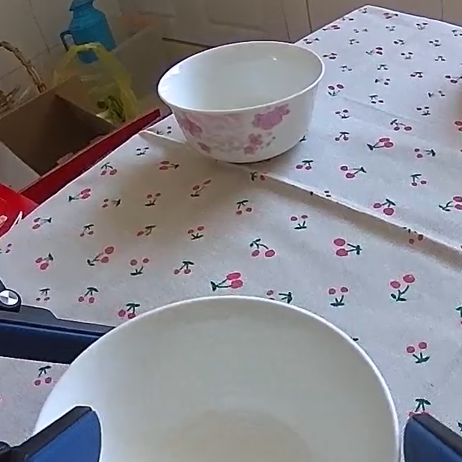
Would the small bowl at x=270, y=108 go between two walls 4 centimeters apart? no
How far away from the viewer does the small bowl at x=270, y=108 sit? Approximately 31.9 centimeters.
